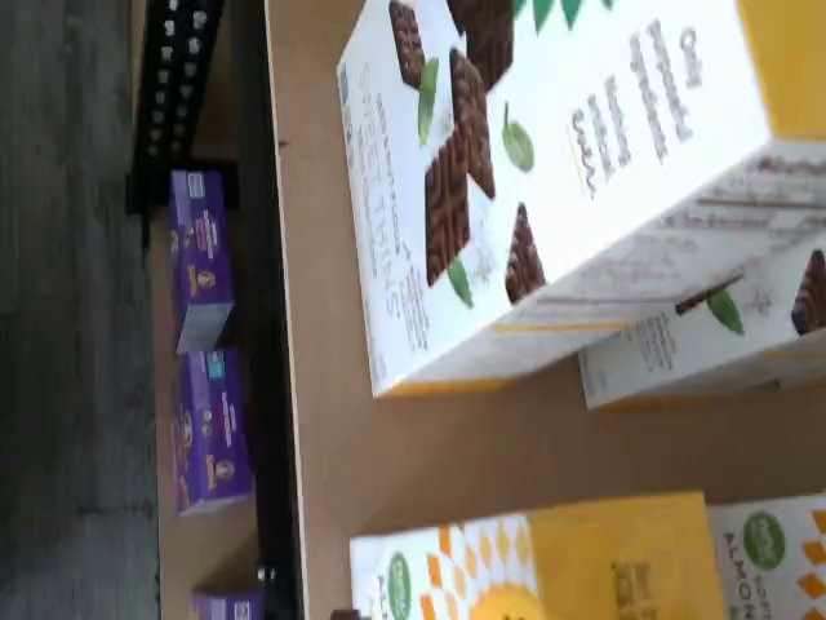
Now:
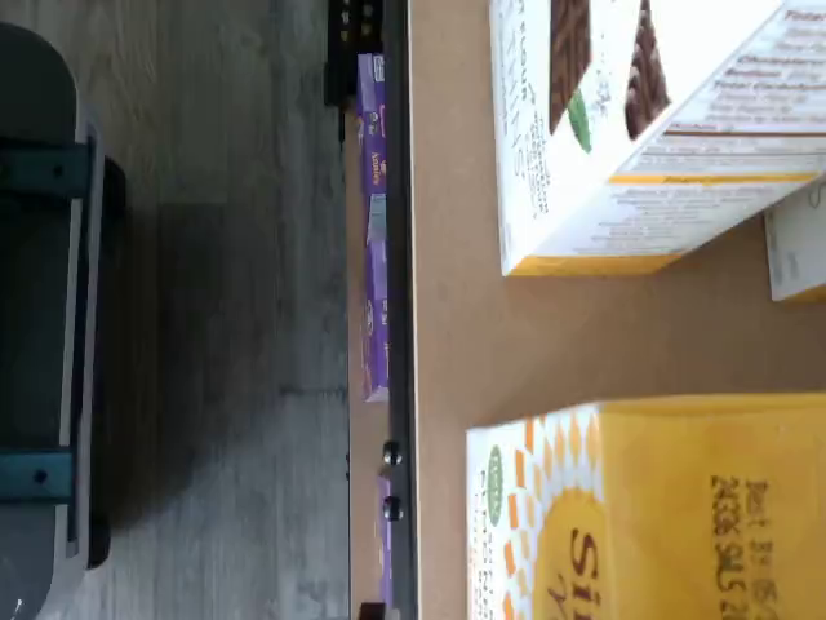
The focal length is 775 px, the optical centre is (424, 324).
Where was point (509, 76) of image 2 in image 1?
[378, 231]
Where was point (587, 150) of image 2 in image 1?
[469, 306]
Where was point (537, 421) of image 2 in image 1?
[455, 529]
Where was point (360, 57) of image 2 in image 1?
[174, 173]
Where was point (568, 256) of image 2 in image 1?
[435, 381]
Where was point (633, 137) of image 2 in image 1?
[513, 302]
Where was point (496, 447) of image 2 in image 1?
[398, 554]
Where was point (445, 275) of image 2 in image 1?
[324, 399]
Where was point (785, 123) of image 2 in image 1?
[620, 294]
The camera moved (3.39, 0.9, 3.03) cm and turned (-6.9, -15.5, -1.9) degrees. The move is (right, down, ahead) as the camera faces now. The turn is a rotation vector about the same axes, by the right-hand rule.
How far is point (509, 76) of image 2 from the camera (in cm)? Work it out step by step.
Match in image 1: (378, 231)
Lens distortion: small
With the camera's turn undone = (378, 231) rotated by (6.9, 15.5, 1.9) degrees = (597, 133)
Disparity in x = 597 - 509 = 88 px
Pixels from centre = 597 - 424 = 173 px
Depth = (focal length * move right - pixels from centre * move ahead) / disparity = (775 * 3.39 - 173 * 3.03) / 88 = (2627.25 - 524.19) / 88 = 2103.06 / 88 = 23.9 cm
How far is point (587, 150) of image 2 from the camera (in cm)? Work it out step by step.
Match in image 1: (469, 306)
Lens distortion: small
With the camera's turn undone = (469, 306) rotated by (6.9, 15.5, 1.9) degrees = (692, 213)
Disparity in x = 692 - 587 = 105 px
Pixels from centre = 692 - 424 = 268 px
Depth = (focal length * move right - pixels from centre * move ahead) / disparity = (775 * 3.39 - 268 * 3.03) / 105 = (2627.25 - 812.04) / 105 = 1815.21 / 105 = 17.3 cm
